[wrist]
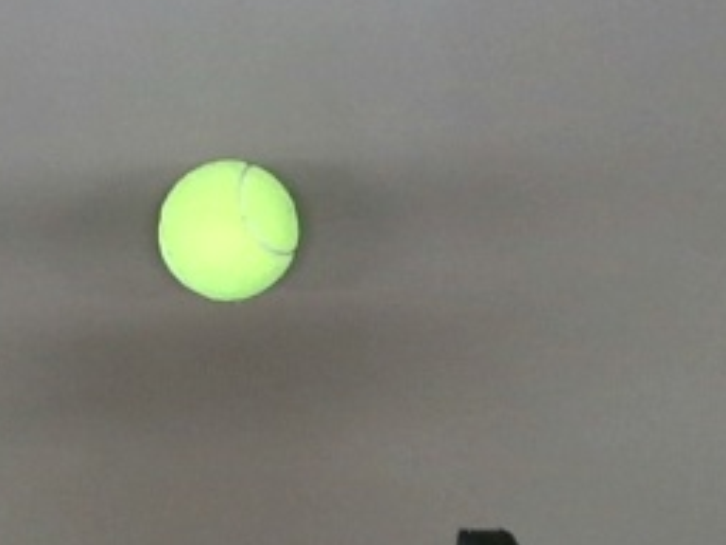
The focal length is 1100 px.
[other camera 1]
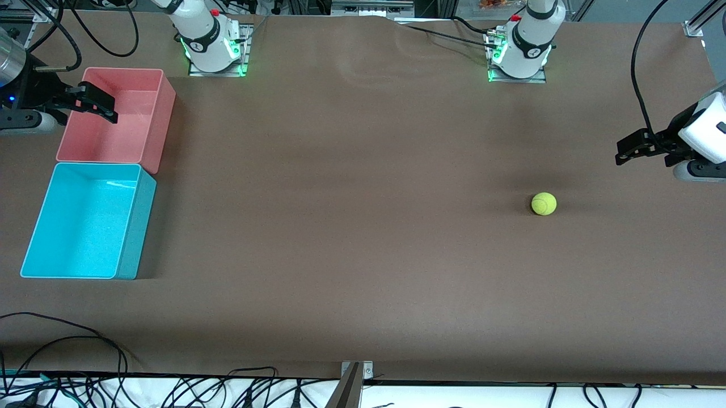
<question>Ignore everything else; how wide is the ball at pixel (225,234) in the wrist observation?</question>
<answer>6.4 cm</answer>
